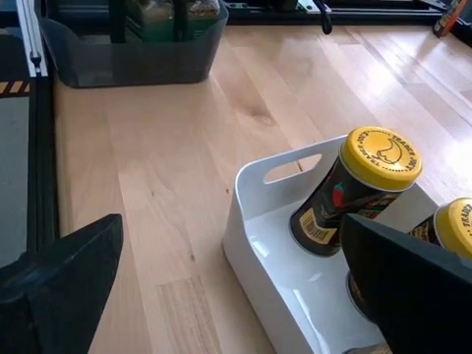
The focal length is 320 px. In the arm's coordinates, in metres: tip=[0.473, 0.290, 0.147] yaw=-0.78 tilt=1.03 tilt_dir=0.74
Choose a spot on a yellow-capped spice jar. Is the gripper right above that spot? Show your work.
Yellow-capped spice jar: at (376, 168)
Going straight down, the gripper lands at: (199, 331)
Error right in the picture ≈ 0.097 m
Error up in the picture ≈ 0.068 m
Picture right, in the arm's axes = (cos(yaw), sin(yaw)) = (cos(-0.78), sin(-0.78)) = (0.711, -0.703)
Picture up, in the arm's axes = (-sin(yaw), cos(yaw)) = (0.703, 0.711)
Move = error right × picture right + error up × picture up = 0.097 × (0.711, -0.703) + 0.068 × (0.703, 0.711) = (0.117, -0.020) m
Goal = tip + move = (0.473, 0.290) + (0.117, -0.020) = (0.590, 0.270) m
Length of the move = √(0.117² + (-0.020)²) = 0.119 m
Lined up (within 0.02 m)? 0.119 ≥ 0.02, so no
